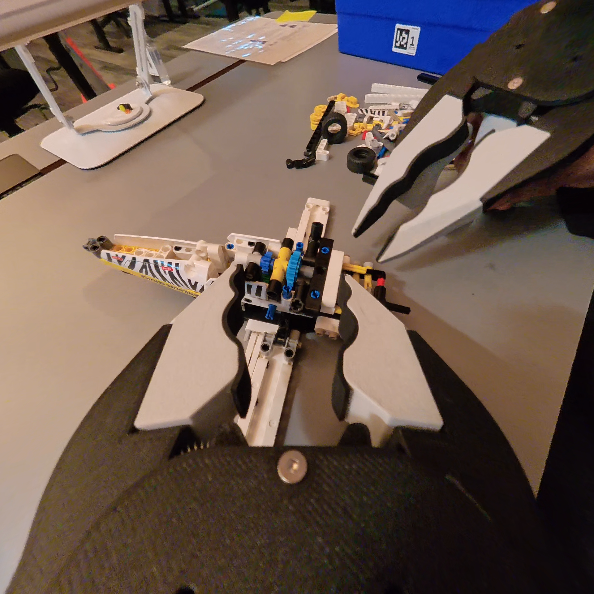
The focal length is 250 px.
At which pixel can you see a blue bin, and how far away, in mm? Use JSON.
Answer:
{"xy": [369, 35], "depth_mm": 400}

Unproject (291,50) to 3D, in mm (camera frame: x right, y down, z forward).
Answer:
(-11, -479, 484)

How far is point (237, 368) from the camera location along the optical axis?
0.076 meters

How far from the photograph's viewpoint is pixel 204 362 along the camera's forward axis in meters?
0.078

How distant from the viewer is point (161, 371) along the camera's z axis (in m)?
0.075

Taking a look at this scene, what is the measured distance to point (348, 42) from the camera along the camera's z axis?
0.431 metres

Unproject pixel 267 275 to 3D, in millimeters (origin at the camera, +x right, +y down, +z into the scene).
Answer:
(-18, -13, 152)

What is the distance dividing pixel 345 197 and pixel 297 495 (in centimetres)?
25.7

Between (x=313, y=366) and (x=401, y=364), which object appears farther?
(x=313, y=366)

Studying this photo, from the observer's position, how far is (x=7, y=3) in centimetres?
21.7

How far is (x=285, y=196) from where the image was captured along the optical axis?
267mm

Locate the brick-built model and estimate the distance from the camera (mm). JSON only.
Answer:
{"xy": [289, 273], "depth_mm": 140}

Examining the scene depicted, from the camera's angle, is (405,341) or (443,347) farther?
(443,347)

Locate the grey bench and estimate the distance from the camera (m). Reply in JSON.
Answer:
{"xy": [225, 161], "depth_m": 0.315}

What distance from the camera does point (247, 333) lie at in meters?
0.184

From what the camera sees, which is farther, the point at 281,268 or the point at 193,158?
the point at 193,158

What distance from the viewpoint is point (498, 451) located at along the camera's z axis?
5.7 centimetres

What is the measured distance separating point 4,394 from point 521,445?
0.345 meters

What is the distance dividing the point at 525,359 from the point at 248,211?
257mm

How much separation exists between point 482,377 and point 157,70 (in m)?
0.645
